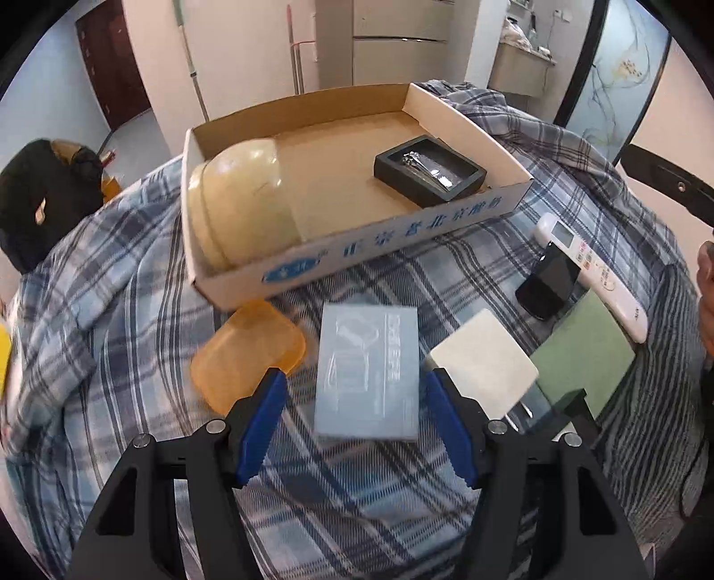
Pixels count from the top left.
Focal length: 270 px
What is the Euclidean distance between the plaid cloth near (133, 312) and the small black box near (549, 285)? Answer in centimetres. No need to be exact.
27 cm.

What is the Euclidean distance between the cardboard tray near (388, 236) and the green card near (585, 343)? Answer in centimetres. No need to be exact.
15 cm.

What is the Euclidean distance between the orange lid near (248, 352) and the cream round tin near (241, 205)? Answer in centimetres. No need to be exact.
7 cm.

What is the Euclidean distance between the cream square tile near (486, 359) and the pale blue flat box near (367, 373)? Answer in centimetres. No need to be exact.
6 cm.

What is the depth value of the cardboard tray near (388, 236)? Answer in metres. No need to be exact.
0.15 m.

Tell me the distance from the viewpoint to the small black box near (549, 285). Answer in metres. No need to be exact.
0.13 m.

